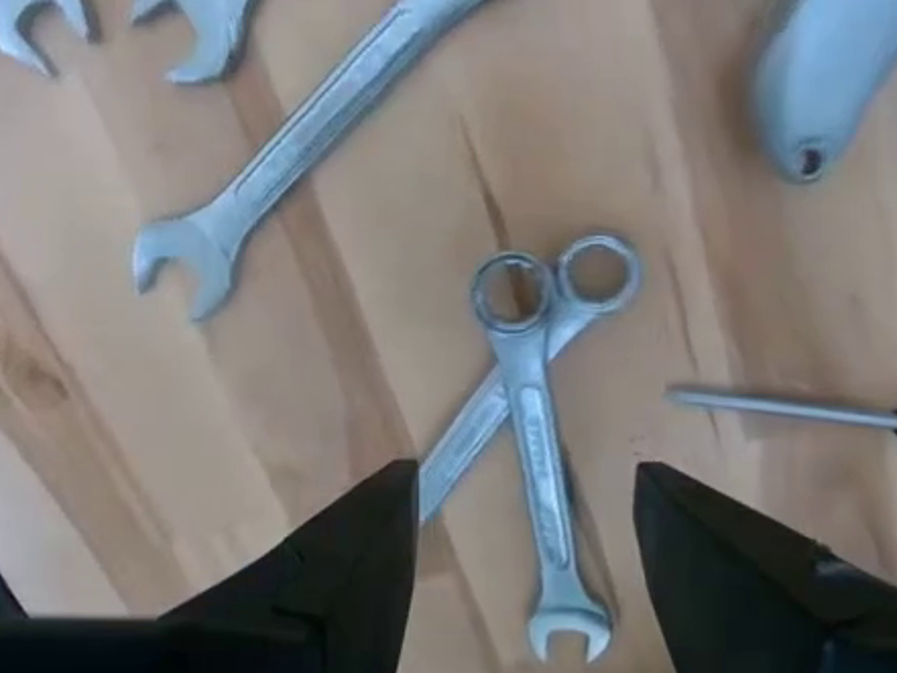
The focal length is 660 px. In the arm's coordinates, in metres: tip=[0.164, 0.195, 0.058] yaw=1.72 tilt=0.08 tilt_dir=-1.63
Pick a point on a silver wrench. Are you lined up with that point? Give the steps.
Silver wrench: pixel (576, 312)
Going straight down, the gripper lands at: (533, 361)
Error right in the image ~ 0.011 m
Error up in the image ~ 0.012 m
Image right, in the arm's axes = (cos(yaw), sin(yaw)) = (cos(1.72), sin(1.72)) = (-0.149, 0.989)
Image up, in the arm's axes = (-sin(yaw), cos(yaw)) = (-0.989, -0.149)
Move = error right * image right + error up * image up = 0.011 * (-0.149, 0.989) + 0.012 * (-0.989, -0.149) = (-0.014, 0.009) m
Goal = tip + move = (0.164, 0.195) + (-0.014, 0.009) = (0.150, 0.204) m
Distance to move = sqrt((-0.014)**2 + 0.009**2) = 0.017 m
Lined up (within 0.02 m)? 0.017 < 0.02, so yes
